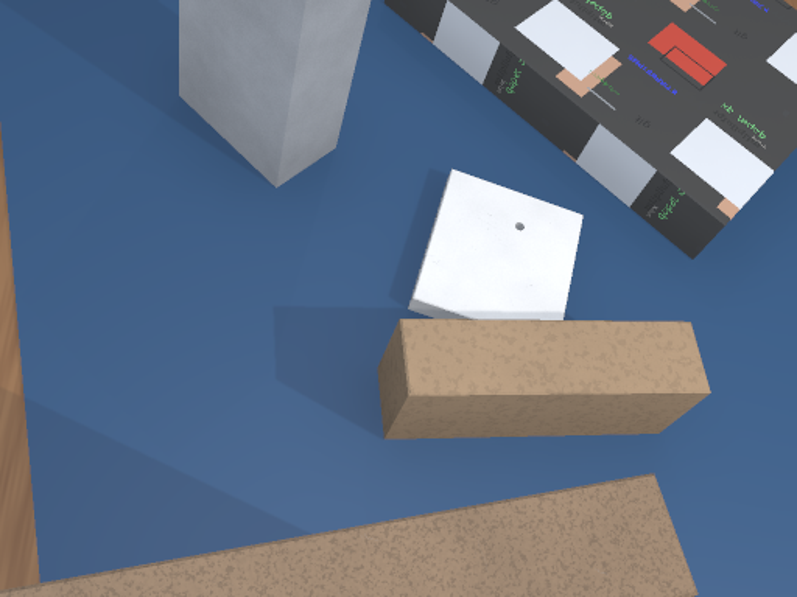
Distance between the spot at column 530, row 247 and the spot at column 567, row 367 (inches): 3
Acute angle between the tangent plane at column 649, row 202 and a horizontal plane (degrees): 90
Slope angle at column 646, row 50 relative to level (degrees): 0
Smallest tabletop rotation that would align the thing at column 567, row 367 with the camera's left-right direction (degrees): 6
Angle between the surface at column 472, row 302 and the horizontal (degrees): 0
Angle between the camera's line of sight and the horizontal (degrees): 58
